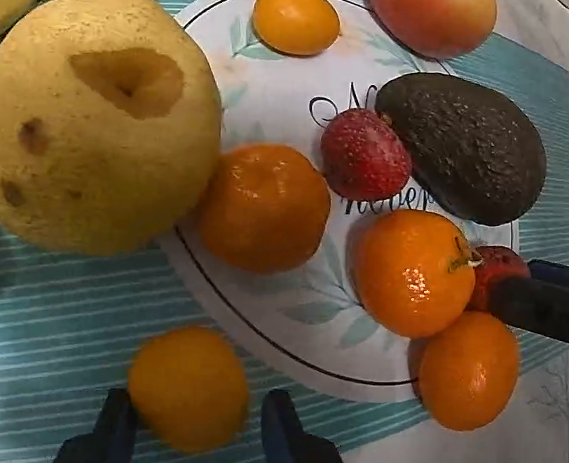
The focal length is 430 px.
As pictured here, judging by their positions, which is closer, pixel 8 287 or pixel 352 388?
pixel 8 287

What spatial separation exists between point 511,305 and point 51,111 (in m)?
0.163

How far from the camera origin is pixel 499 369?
0.138 metres

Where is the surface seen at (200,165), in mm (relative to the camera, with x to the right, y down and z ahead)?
(-20, -16, 104)

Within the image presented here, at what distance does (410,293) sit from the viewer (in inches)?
5.37

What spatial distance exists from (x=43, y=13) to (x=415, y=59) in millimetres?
199

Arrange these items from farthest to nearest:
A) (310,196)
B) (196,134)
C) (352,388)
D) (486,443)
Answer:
(486,443)
(352,388)
(310,196)
(196,134)

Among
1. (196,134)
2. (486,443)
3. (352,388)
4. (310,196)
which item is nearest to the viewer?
(196,134)

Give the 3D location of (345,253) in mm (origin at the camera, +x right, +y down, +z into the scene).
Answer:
(23, 8, 165)

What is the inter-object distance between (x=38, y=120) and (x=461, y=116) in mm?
146

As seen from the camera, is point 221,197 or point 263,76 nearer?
point 221,197

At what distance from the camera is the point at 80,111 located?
3.17 inches

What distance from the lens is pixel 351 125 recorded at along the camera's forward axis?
0.490ft

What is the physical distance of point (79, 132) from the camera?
7.9cm

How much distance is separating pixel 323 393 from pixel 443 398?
0.147ft

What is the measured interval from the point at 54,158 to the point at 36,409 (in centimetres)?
7.9

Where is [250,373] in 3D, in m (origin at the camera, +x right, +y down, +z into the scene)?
(-0.010, 0.046, 0.136)

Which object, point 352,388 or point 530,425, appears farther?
point 530,425

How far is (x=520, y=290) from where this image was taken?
0.147 m

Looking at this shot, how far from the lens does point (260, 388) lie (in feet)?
0.447

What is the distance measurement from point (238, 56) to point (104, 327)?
12.2cm

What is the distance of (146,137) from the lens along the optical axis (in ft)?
0.294

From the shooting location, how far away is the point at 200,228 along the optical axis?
0.401 feet
